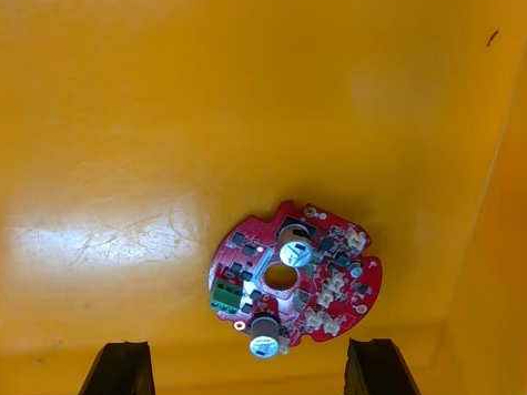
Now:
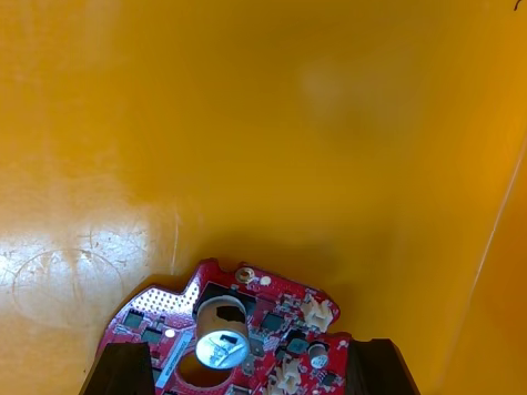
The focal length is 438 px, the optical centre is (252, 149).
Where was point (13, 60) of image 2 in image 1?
[188, 77]
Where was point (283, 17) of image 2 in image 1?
[339, 52]
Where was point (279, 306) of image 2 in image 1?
[331, 234]
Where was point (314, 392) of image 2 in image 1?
[352, 298]
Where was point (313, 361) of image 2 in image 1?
[352, 271]
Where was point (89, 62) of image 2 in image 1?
[228, 78]
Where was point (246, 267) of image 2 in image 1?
[311, 206]
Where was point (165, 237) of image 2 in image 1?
[261, 185]
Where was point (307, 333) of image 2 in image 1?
[349, 254]
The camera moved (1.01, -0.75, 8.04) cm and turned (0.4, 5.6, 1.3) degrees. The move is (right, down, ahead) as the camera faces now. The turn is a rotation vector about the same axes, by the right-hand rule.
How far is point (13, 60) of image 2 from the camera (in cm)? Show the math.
In image 1: (188, 77)
Lens distortion: small
With the camera's turn undone = (188, 77) rotated by (-0.4, -5.6, -1.3) degrees = (142, 81)
Shift in x = 142 - 13 = 129 px
Pixels from centre = 142 - 252 = -110 px
Depth = (focal length * move right - pixels from centre * move ahead) / shift = (438 * 1.01 - (-110) * 8.04) / 129 = (442.38 - (-884.4)) / 129 = 1326.78 / 129 = 10.3 cm
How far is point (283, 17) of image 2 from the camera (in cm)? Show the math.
In image 1: (339, 52)
Lens distortion: small
With the camera's turn undone = (339, 52) rotated by (-0.4, -5.6, -1.3) degrees = (293, 55)
Shift in y = 55 - 17 = 38 px
Pixels from centre = 55 - 149 = -94 px
Depth = (focal length * move down - pixels from centre * move ahead) / shift = (438 * (-0.75) - (-94) * 8.04) / 38 = (-328.5 - (-755.76)) / 38 = 427.26 / 38 = 11.2 cm
